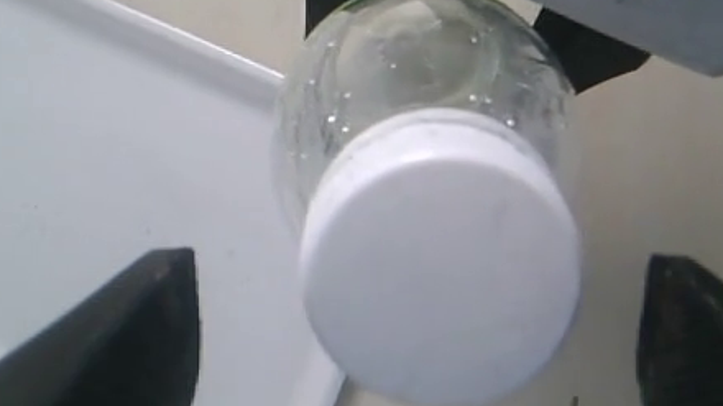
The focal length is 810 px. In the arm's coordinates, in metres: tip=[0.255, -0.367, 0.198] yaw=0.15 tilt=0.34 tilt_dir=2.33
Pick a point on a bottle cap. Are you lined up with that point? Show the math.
Bottle cap: pixel (442, 257)
Going straight down, the gripper lands at: (429, 312)
Gap right in the picture ~ 0.004 m
Gap up in the picture ~ 0.011 m
Picture right, in the arm's axes = (cos(yaw), sin(yaw)) = (cos(0.15), sin(0.15)) = (0.989, 0.149)
Picture up, in the arm's axes = (-sin(yaw), cos(yaw)) = (-0.149, 0.989)
Move = gap right * picture right + gap up * picture up = 0.004 * (0.989, 0.149) + 0.011 * (-0.149, 0.989) = (0.002, 0.011) m
Target = tip + move = (0.255, -0.367) + (0.002, 0.011) = (0.257, -0.356) m
Length of the move = sqrt(0.002**2 + 0.011**2) = 0.011 m
Lined up (within 0.02 m)? 0.011 < 0.02, so yes
